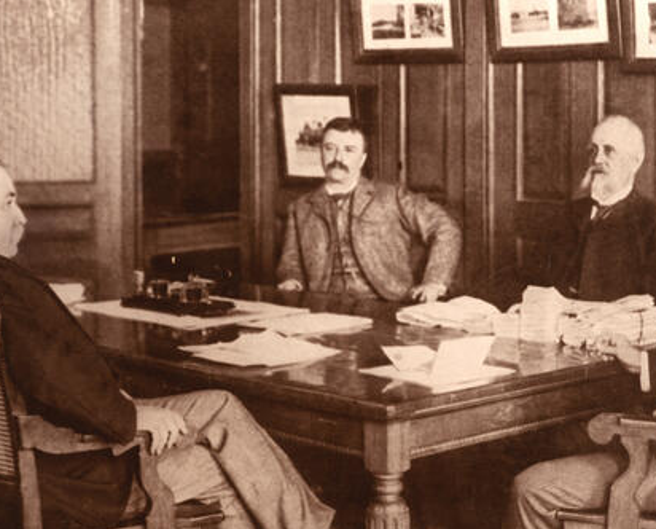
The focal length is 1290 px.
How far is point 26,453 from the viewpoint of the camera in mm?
2751

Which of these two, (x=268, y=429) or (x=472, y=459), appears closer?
(x=268, y=429)

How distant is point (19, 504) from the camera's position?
278cm

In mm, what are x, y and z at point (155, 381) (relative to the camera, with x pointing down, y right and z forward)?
(296, -437, 3282)

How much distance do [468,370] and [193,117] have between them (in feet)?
15.3

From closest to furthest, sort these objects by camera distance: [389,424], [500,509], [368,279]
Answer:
[389,424], [500,509], [368,279]

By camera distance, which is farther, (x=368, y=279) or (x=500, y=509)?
(x=368, y=279)

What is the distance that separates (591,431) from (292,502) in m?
0.72

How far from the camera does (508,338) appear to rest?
3.34m

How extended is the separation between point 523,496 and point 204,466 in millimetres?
730

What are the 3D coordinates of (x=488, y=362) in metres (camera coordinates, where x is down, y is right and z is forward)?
(0.23, 0.38, 3.05)

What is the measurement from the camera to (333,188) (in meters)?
4.70

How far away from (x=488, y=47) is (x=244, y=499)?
2356 millimetres

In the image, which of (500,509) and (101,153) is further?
(101,153)

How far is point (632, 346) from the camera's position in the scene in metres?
3.10

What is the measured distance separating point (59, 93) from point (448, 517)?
2.66 metres

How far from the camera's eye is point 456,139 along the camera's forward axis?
16.2 ft

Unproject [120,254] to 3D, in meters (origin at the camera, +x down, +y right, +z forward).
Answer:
(-0.04, -0.90, 5.63)

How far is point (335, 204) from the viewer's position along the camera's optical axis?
186 inches

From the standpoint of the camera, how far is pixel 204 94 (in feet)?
23.7

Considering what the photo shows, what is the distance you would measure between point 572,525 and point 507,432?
0.24 m

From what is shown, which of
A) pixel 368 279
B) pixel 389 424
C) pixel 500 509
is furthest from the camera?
pixel 368 279

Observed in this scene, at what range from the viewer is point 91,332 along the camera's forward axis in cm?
358
